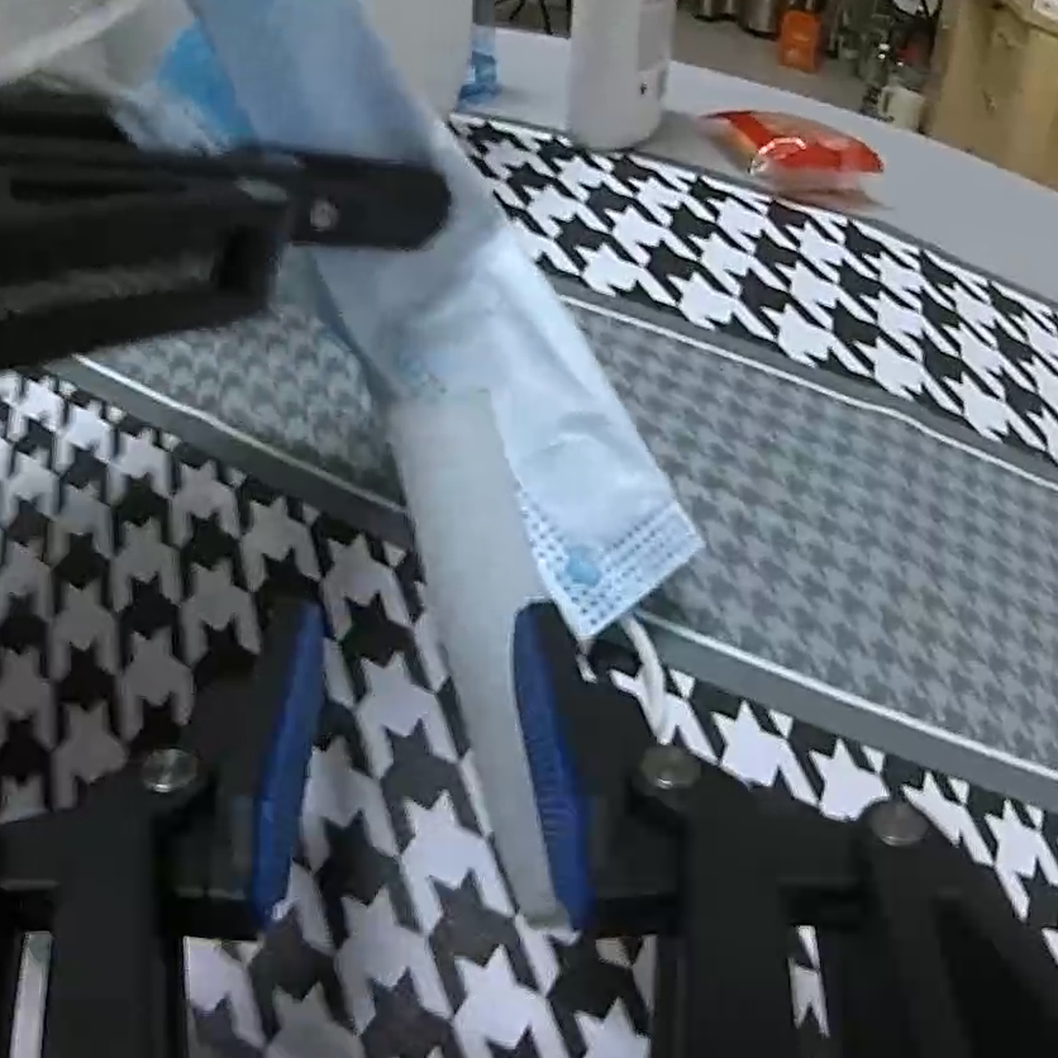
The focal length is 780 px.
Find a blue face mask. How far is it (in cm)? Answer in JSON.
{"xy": [452, 318], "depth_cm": 17.0}
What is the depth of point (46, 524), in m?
0.188
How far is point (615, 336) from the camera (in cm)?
23.9
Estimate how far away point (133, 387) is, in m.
0.226
